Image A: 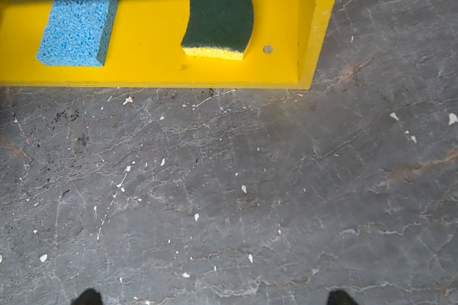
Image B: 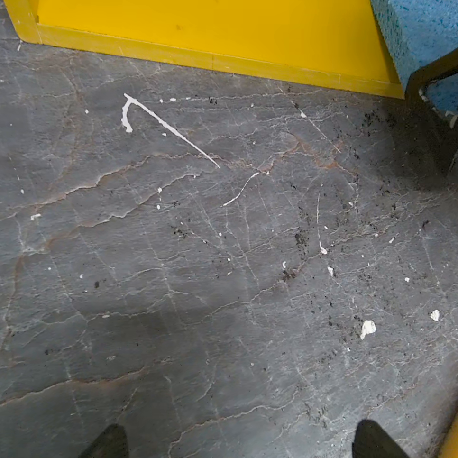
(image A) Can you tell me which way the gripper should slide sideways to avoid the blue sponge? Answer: Right
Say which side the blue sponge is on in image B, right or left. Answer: Right
